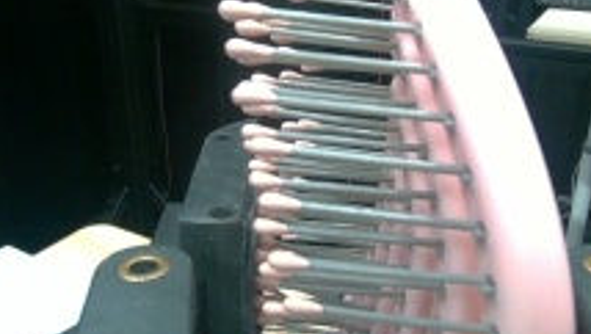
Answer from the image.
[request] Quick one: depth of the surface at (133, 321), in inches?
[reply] Approx. 2.5 in
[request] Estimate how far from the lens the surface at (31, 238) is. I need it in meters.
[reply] Approx. 1.366 m
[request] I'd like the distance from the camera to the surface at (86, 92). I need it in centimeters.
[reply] Approx. 138.8 cm
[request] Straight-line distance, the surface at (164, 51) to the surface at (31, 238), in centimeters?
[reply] Approx. 52.6 cm
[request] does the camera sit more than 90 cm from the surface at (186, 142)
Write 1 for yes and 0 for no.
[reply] 1
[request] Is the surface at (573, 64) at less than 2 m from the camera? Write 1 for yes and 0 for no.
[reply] 1
